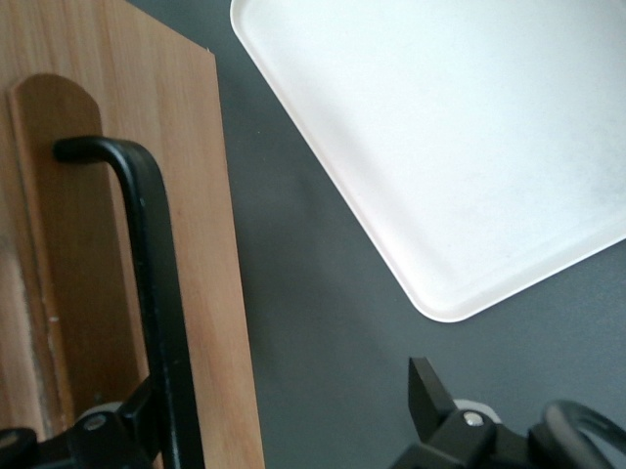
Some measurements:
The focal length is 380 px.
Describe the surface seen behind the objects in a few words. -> A plain dark grey surface
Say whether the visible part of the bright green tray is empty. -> The tray is white, not green, and the visible part of it is empty.
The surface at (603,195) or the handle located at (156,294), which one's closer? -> the handle located at (156,294)
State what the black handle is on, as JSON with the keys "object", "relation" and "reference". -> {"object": "black handle", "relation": "on", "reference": "wooden piece"}
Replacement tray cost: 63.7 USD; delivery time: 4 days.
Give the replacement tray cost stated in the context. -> 63.7 USD
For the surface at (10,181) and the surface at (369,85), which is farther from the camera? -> the surface at (369,85)
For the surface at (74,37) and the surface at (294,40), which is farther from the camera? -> the surface at (294,40)
